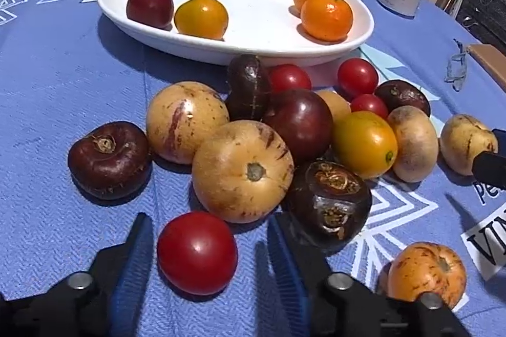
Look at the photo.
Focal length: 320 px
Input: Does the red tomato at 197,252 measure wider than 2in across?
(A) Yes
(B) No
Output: (B) No
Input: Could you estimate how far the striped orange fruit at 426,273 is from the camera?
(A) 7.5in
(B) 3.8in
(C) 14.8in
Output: (B) 3.8in
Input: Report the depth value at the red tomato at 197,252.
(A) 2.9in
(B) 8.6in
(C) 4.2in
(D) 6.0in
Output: (C) 4.2in
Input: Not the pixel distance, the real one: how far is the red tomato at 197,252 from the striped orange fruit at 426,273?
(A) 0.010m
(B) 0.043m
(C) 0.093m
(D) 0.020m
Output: (C) 0.093m
